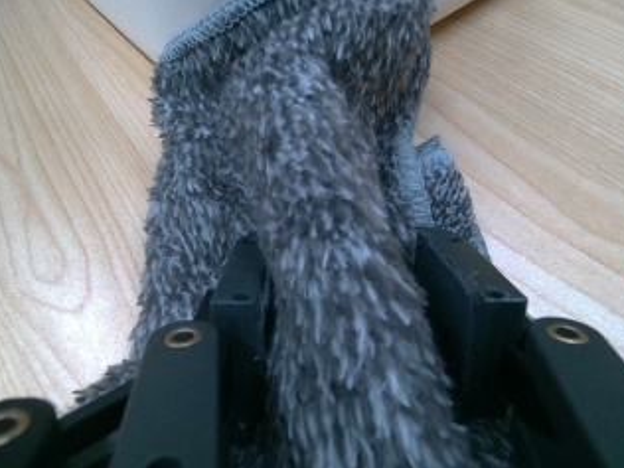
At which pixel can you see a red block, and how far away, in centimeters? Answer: can't see any red block
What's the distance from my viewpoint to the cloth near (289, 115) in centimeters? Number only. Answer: 8.6
